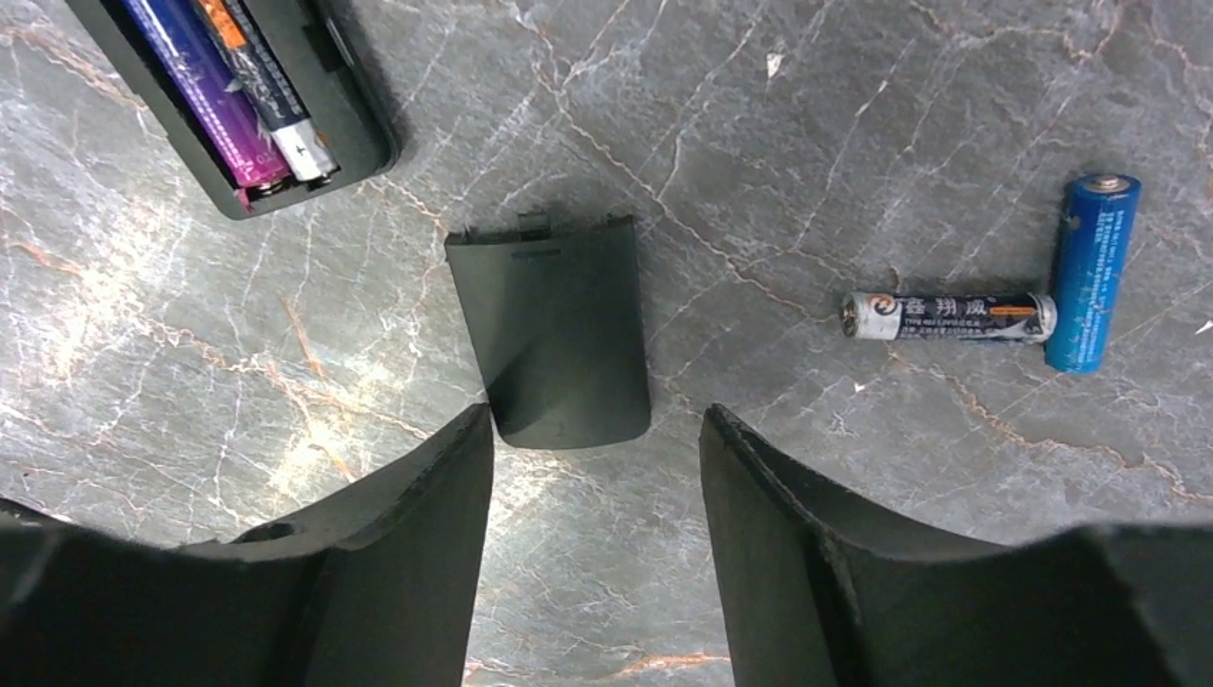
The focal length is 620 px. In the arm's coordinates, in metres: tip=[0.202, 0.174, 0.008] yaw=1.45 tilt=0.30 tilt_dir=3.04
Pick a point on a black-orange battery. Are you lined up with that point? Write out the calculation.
Black-orange battery: pixel (974, 318)
Going straight down, the gripper lands at: (596, 415)
Offset right in the picture ≈ 0.079 m
Offset up in the picture ≈ 0.031 m
Picture right, in the arm's axes = (cos(yaw), sin(yaw)) = (cos(1.45), sin(1.45)) = (0.121, 0.993)
Picture up, in the arm's axes = (-sin(yaw), cos(yaw)) = (-0.993, 0.121)
Move = offset right · picture right + offset up · picture up = 0.079 · (0.121, 0.993) + 0.031 · (-0.993, 0.121) = (-0.021, 0.082) m
New position = tip + move = (0.202, 0.174) + (-0.021, 0.082) = (0.181, 0.256) m
Length of the move = √((-0.021)² + 0.082²) = 0.085 m
Lined up (within 0.02 m)? 0.085 ≥ 0.02, so no
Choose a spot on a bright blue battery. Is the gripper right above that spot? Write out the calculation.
Bright blue battery: pixel (1105, 193)
Going straight down, the gripper lands at: (596, 415)
Offset right in the picture ≈ 0.094 m
Offset up in the picture ≈ 0.058 m
Picture right, in the arm's axes = (cos(yaw), sin(yaw)) = (cos(1.45), sin(1.45)) = (0.121, 0.993)
Picture up, in the arm's axes = (-sin(yaw), cos(yaw)) = (-0.993, 0.121)
Move = offset right · picture right + offset up · picture up = 0.094 · (0.121, 0.993) + 0.058 · (-0.993, 0.121) = (-0.046, 0.100) m
New position = tip + move = (0.202, 0.174) + (-0.046, 0.100) = (0.156, 0.274) m
Length of the move = √((-0.046)² + 0.100²) = 0.110 m
Lined up (within 0.02 m)? 0.110 ≥ 0.02, so no
